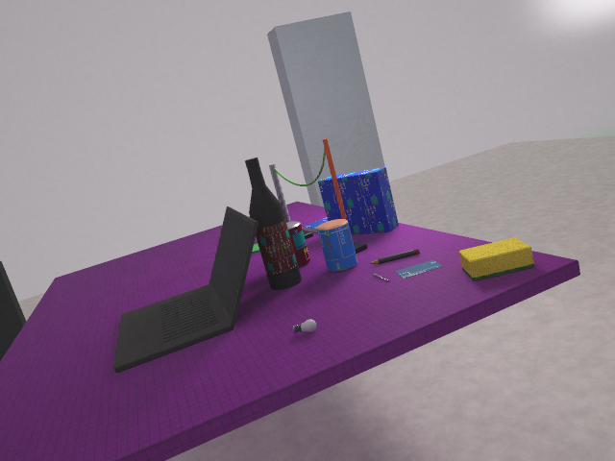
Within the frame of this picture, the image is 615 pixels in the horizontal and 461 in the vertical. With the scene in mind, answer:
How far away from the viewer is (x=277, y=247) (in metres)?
1.094

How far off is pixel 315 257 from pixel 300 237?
0.091 meters

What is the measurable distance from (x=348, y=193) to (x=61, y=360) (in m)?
0.823

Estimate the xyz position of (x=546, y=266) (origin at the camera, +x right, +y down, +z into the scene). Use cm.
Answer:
(42.5, 6.4, 87.0)

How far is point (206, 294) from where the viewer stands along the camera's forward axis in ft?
3.907

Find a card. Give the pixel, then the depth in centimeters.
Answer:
(418, 269), 101.7 centimeters

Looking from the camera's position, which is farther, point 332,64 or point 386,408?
point 332,64

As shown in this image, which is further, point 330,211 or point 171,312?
point 330,211

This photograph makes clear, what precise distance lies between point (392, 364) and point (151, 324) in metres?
1.198

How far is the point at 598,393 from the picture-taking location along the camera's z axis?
1.524 meters

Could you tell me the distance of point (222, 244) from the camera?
1.204 meters

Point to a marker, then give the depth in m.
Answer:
[396, 256], 1.107 m

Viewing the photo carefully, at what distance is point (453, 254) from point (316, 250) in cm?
43.0

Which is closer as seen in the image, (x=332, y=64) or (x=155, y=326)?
(x=155, y=326)

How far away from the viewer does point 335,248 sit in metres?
1.114

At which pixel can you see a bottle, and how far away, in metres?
(272, 232), 1.086 metres

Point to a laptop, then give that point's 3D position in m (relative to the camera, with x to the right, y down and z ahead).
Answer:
(192, 307), at (-0.262, 0.177, 1.116)

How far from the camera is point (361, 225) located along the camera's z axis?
1.402m

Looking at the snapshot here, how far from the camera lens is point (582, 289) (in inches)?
86.55

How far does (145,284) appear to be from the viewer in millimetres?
1489

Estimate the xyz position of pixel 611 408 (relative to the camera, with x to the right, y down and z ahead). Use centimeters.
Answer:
(90.0, 52.7, 144.6)
